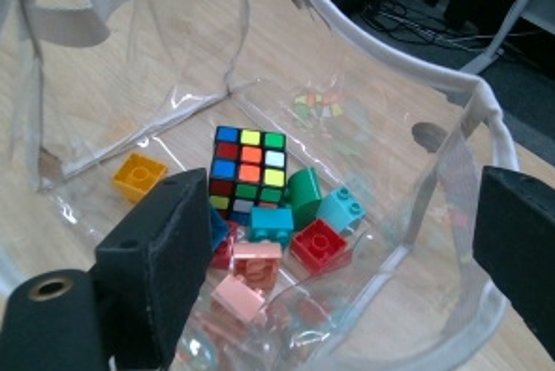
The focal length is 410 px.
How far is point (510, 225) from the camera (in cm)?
8.6
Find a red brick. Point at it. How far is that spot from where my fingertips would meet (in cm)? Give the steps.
Where the fingertips would meet: at (340, 195), depth: about 11.2 cm
Red brick: at (318, 245), depth: about 32.4 cm
Ahead = object depth - fingertip depth = 32.4 - 11.2 = 21.2 cm
Right of the fingertips: about 0.0 cm
Down from the fingertips: about 5.6 cm
Straight-line distance = sqrt(ahead^2 + right^2 + down^2) = sqrt(21.2^2 + 0.0^2 + 5.6^2) = 21.9 cm
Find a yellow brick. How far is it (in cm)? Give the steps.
Position in the image: (138, 174)
Edges: (121, 192), (153, 160)
Apparent size = sqrt((153 - 121)^2 + (192 - 160)^2) = 45 px
Real size: about 3.5 cm
Distance from the camera = focal length * real size / apparent size = 410 * 3.5 / 45 = 31.9 cm
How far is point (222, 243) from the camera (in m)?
0.298
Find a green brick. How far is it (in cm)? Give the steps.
Position in the image: (303, 194)
Edges: (302, 170), (302, 228)
Apparent size = 228 - 170 = 58 px
Real size: about 4.8 cm
Distance from the camera = focal length * real size / apparent size = 410 * 4.8 / 58 = 33.9 cm
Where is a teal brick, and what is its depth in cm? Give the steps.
Position in the image: (341, 209)
Edges: (329, 225), (353, 194)
Apparent size = sqrt((353 - 329)^2 + (225 - 194)^2) = 39 px
Real size: about 3.4 cm
Distance from the camera = focal length * real size / apparent size = 410 * 3.4 / 39 = 35.7 cm
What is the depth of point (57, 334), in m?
0.053
